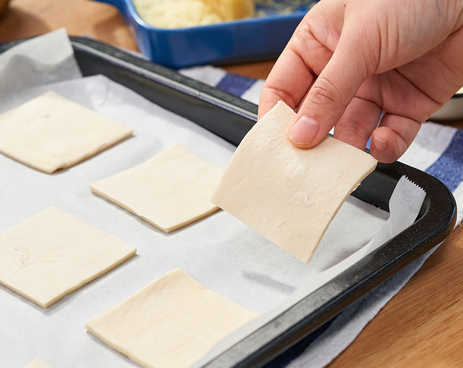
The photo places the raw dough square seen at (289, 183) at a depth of 18.1 in.
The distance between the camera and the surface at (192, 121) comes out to 24.4 in.
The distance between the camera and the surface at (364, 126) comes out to 21.2 in.
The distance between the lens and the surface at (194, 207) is 21.0 in.
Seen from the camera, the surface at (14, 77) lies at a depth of 25.6 in.
